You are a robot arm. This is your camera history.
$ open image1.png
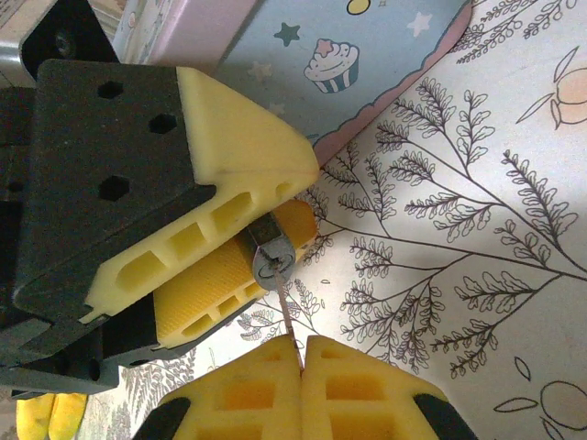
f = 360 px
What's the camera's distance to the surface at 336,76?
I'd estimate 11.0 cm.
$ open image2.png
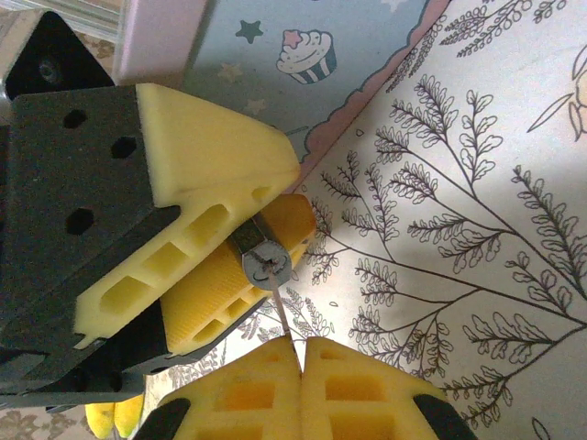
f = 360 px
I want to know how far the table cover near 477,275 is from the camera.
The depth is 8.1 cm.
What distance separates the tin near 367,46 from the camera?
The depth is 10.2 cm.
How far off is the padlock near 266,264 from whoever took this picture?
Depth: 9.9 cm.
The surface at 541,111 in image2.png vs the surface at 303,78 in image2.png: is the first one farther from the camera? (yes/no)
No
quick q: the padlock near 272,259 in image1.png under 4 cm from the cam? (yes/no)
No
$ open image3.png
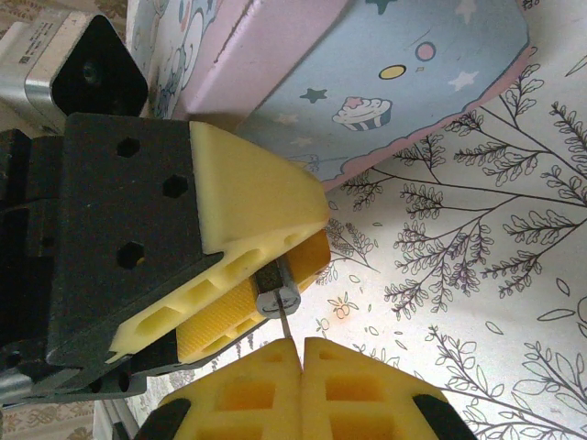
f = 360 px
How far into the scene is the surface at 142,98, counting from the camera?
Roughly 16.1 cm.
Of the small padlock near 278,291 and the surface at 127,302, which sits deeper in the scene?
That's the small padlock near 278,291.
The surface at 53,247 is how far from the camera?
About 8.3 cm from the camera.
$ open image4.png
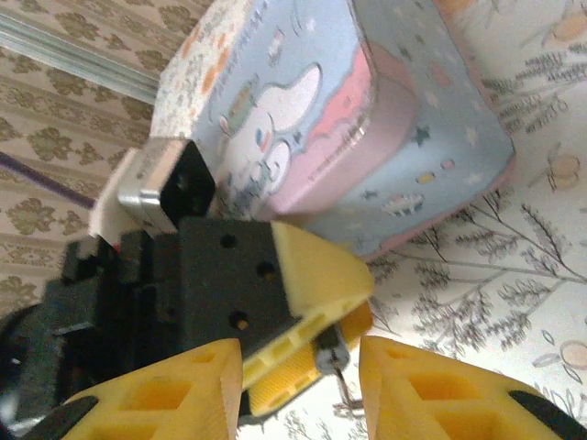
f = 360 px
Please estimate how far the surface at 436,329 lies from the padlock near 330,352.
I get 6.3 cm.
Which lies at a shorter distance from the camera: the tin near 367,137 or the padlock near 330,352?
The closer one is the tin.
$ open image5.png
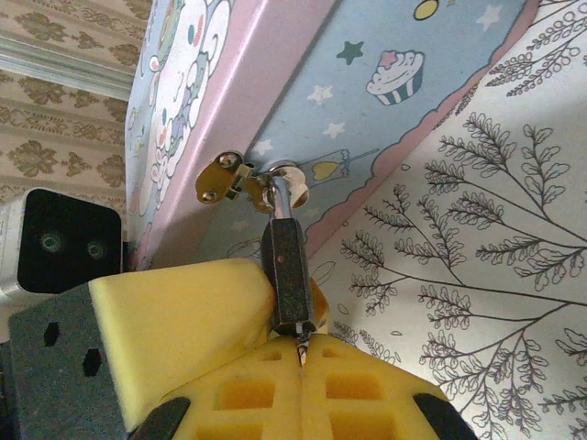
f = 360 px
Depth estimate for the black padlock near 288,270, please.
About 9.0 cm from the camera.
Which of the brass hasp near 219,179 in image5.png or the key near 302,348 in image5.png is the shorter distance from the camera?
The closer one is the key.
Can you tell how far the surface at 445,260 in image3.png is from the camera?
12.7 cm.
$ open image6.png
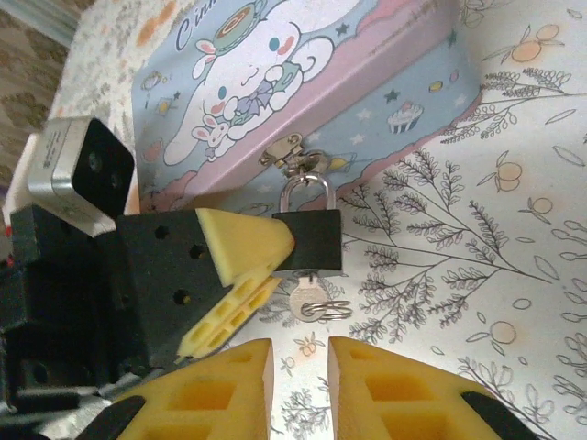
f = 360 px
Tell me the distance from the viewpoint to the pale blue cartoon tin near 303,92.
Approximately 14.4 cm.
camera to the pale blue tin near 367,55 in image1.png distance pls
10.6 cm or so.
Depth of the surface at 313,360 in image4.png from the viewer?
About 14.0 cm.
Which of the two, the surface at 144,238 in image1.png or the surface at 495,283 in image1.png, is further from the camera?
Farther: the surface at 495,283 in image1.png
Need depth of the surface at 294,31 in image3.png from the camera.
The depth is 7.2 cm.
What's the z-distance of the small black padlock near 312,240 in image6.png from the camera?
I'd estimate 15.4 cm.
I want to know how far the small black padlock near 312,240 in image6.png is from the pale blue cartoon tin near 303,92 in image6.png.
It's about 6.1 cm.
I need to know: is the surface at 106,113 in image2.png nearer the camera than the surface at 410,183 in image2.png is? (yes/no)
Yes
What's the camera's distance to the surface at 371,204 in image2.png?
That's 11.5 cm.
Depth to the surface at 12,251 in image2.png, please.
6.7 cm from the camera.
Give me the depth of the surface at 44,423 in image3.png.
About 63.4 cm.
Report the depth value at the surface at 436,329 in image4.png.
The camera is 16.6 cm from the surface at 436,329 in image4.png.
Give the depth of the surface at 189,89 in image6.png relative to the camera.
19.4 cm.
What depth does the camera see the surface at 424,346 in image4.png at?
Approximately 16.9 cm.
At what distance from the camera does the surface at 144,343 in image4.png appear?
It's 11.0 cm away.
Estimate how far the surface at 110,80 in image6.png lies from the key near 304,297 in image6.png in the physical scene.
46.4 cm
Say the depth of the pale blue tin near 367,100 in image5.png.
About 10.3 cm.
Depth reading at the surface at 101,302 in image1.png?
It's roughly 7.2 cm from the lens.
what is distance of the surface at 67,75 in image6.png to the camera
Roughly 59.9 cm.
